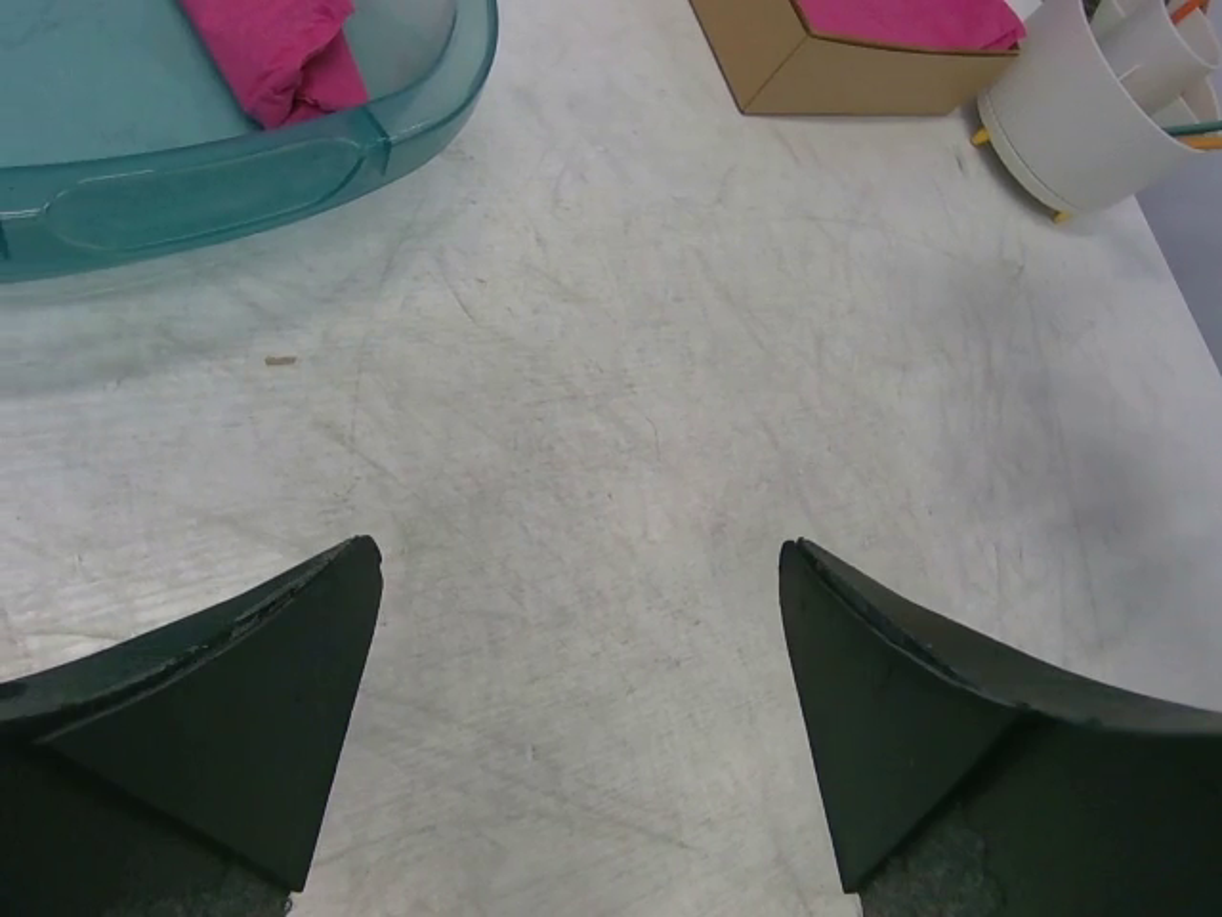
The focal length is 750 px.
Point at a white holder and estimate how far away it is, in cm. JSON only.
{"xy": [1072, 134], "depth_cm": 48.8}
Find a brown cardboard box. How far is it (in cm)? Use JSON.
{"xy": [783, 67], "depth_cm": 40.7}
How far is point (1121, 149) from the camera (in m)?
0.482
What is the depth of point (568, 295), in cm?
34.2
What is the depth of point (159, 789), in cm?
7.7
